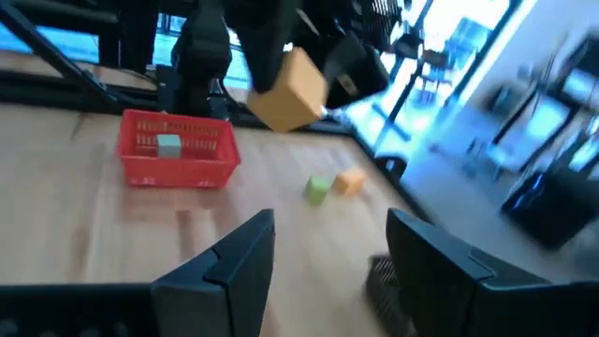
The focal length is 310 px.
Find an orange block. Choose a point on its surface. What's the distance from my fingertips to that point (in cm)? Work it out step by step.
Where the fingertips would meet: at (334, 221), depth ~ 10.9 cm
Orange block: at (285, 107), depth ~ 17.0 cm
Forward = object depth - fingertip depth = 17.0 - 10.9 = 6.1 cm
Right of the fingertips ~ -2.1 cm
Down from the fingertips ~ -5.3 cm
Straight-line distance = sqrt(forward**2 + right**2 + down**2) = sqrt(6.1**2 + (-2.1)**2 + (-5.3)**2) = 8.3 cm
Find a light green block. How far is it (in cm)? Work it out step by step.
Position in the image: (319, 183)
Edges: (310, 202), (322, 177)
Span in pixels = sqrt((322 - 310)**2 + (202 - 177)**2) = 28 px
Real span ~ 4.6 cm
Depth = focal length * real span / span in pixels = 310 * 4.6 / 28 = 50.9 cm
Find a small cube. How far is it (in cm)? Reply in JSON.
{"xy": [350, 179], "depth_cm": 54.1}
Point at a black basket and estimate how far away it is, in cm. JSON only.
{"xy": [384, 271], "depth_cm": 39.1}
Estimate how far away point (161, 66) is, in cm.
65.3
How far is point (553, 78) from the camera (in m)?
3.189
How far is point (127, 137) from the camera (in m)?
0.415
